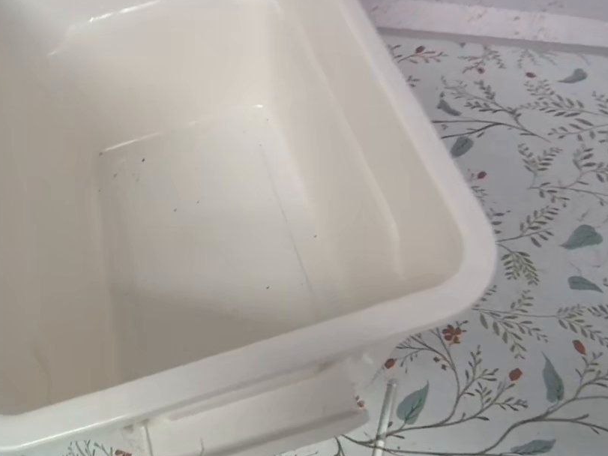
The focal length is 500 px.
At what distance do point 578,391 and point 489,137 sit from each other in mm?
215

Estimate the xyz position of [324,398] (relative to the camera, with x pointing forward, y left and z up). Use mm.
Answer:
(217, -8, -70)

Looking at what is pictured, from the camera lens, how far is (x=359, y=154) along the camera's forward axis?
1.026 feet

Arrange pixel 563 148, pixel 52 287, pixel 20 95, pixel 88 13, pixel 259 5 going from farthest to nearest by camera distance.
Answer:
pixel 563 148 → pixel 259 5 → pixel 88 13 → pixel 20 95 → pixel 52 287

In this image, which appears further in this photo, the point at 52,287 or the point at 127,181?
the point at 127,181

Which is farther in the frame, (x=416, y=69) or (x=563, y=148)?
(x=416, y=69)

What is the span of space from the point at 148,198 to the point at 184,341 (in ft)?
0.45

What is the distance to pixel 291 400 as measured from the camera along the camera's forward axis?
21.6cm

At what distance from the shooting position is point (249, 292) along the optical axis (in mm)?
393

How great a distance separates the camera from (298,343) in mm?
196

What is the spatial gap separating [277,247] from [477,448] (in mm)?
198

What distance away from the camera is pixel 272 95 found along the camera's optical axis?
19.43 inches

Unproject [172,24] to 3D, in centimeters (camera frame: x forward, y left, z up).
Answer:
(40.4, 10.8, 15.0)

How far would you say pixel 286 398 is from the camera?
0.22m

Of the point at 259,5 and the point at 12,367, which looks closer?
the point at 12,367

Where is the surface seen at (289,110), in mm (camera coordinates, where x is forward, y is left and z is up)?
(454, 16, 95)

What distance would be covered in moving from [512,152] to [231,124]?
251 millimetres

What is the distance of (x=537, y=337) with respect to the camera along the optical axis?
1.248 feet

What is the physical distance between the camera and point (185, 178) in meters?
0.45

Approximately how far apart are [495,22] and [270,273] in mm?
358

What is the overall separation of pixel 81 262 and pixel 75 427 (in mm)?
210

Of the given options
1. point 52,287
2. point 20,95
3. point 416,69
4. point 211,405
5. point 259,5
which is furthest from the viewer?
point 416,69

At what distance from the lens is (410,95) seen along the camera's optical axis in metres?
0.27
